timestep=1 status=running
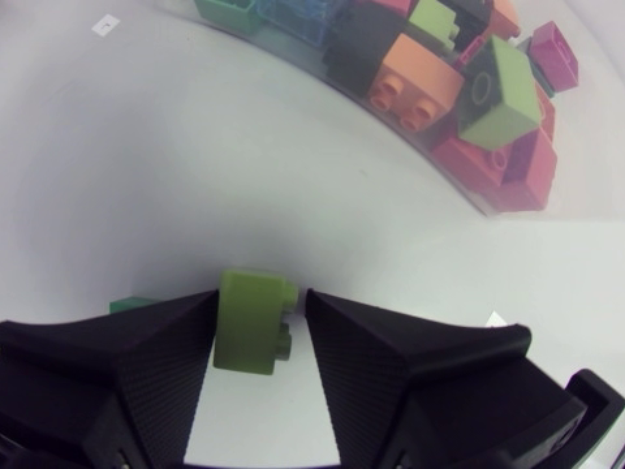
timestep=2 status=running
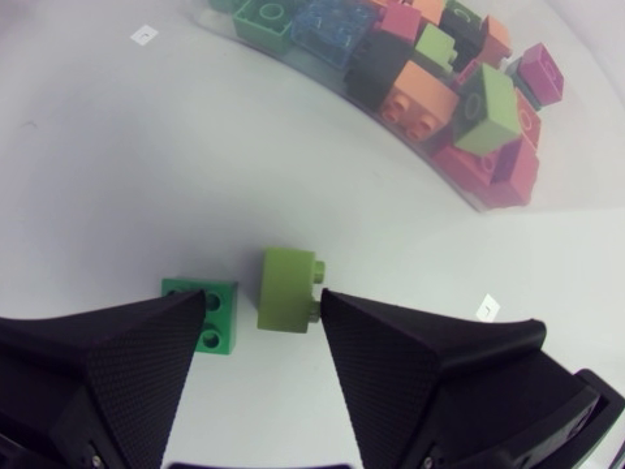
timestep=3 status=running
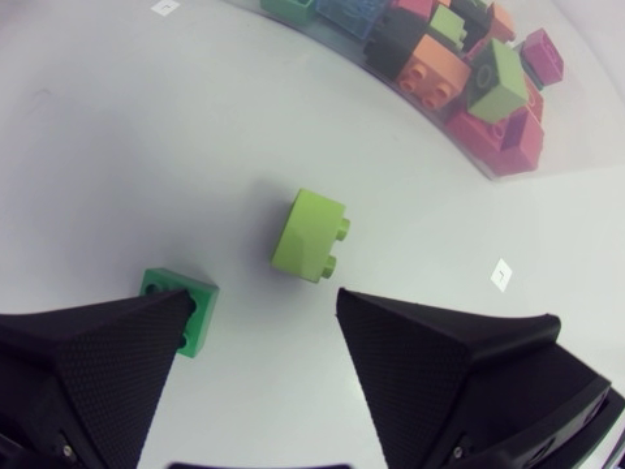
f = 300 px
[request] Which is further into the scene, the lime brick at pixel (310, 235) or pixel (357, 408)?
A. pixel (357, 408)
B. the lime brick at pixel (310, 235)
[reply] A.
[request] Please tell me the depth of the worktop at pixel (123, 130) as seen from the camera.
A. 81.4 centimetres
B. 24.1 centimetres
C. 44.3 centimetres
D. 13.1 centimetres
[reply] D.
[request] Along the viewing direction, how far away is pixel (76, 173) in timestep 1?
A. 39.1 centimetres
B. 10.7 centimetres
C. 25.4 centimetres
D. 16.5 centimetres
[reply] B.
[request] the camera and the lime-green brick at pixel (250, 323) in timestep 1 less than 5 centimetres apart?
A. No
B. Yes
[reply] A.
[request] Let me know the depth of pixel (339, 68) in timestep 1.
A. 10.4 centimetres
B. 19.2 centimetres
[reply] A.
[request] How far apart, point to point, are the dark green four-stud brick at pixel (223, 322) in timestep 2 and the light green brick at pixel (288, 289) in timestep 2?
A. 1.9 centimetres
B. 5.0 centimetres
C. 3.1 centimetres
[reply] C.
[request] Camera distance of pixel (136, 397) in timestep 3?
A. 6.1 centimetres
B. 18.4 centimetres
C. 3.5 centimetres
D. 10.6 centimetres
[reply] A.
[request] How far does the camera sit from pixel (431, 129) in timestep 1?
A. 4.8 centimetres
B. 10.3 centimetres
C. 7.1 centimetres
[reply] B.
